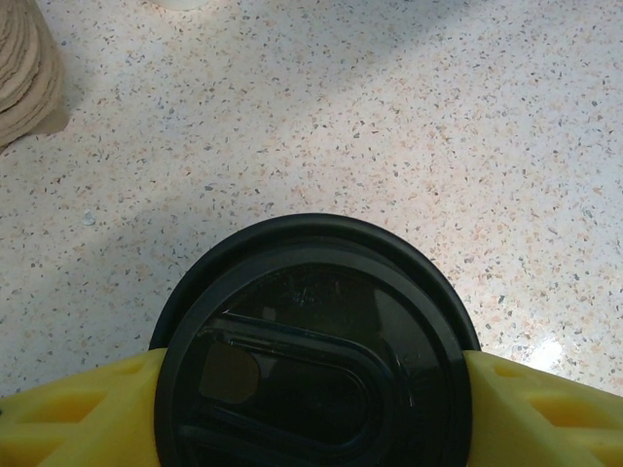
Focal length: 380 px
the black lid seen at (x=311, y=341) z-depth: 8.2 centimetres.
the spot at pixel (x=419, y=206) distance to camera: 23.0 centimetres.
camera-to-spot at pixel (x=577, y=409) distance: 6.9 centimetres.
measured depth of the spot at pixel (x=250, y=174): 23.2 centimetres.
